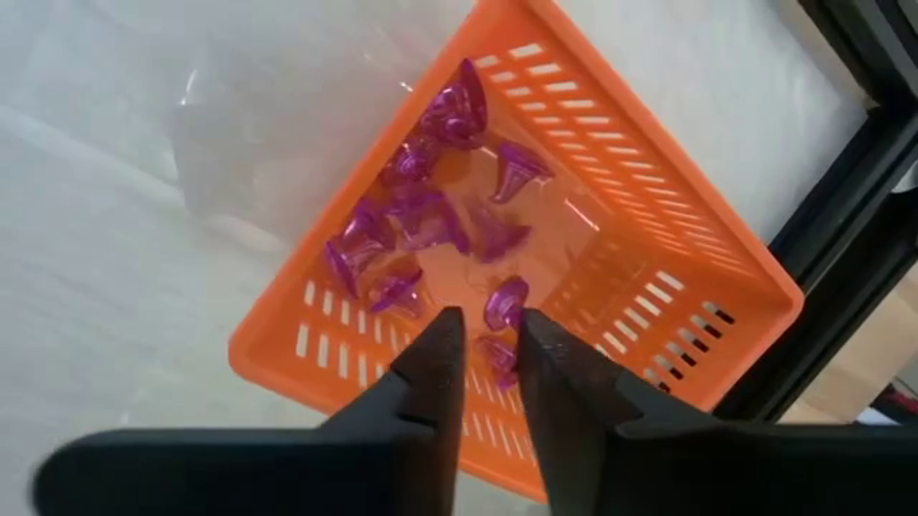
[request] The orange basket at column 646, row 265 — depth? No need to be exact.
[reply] 202 mm.
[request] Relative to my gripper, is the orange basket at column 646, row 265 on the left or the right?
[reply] Right.
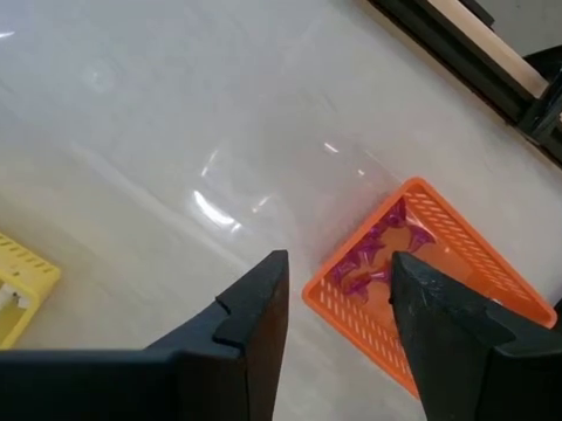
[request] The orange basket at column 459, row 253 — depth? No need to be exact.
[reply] 310 mm.
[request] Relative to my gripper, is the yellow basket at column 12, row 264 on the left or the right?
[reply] Left.
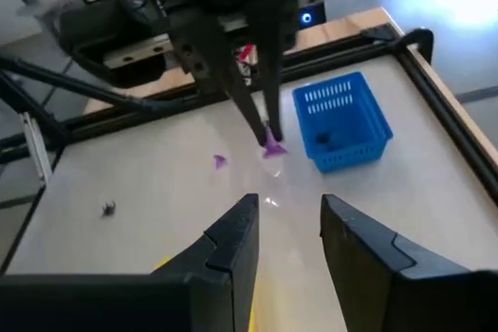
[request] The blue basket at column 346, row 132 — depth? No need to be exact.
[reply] 489 mm.
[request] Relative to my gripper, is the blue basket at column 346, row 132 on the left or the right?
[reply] Right.
